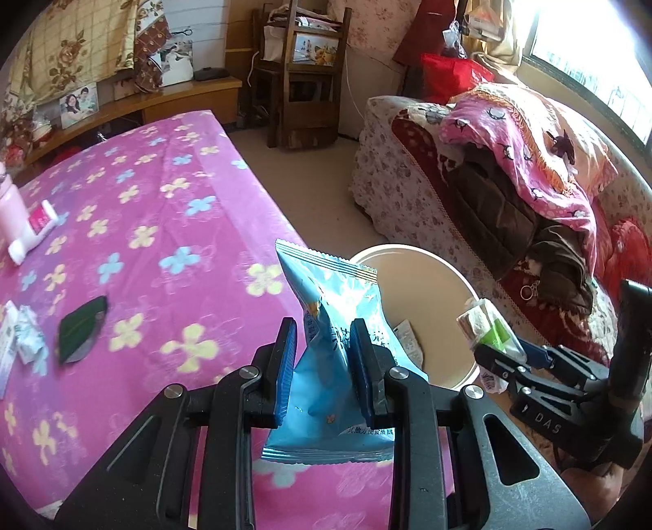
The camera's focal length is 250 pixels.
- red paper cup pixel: Not in frame.
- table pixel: [171, 228]
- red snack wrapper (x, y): Red snack wrapper not visible.
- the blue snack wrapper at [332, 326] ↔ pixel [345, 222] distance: 92.2 cm.
